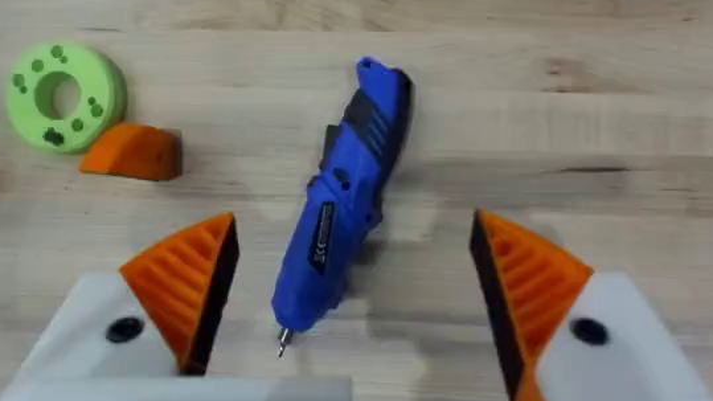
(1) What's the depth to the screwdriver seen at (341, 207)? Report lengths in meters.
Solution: 0.336
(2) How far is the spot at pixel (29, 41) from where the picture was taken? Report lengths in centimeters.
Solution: 39.2
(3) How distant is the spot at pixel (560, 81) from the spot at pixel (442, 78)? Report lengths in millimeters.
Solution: 88
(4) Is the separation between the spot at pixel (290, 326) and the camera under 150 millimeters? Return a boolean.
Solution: false
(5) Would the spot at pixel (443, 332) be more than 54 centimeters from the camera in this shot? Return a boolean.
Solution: false
